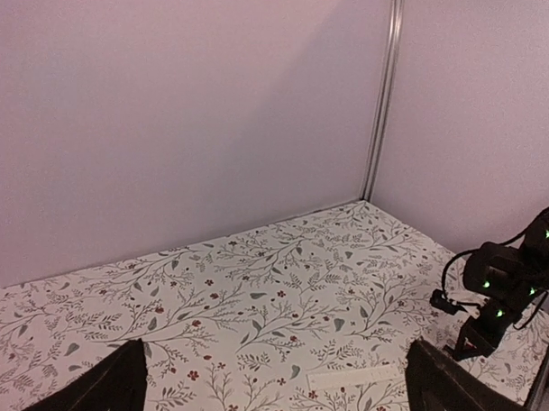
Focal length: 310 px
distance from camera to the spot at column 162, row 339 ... 17.5 in.
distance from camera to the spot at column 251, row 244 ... 28.1 in.
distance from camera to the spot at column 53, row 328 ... 16.2 in.
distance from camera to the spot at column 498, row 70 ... 22.9 in.
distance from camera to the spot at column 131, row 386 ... 3.2 in.
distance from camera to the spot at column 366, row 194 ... 40.4 in.
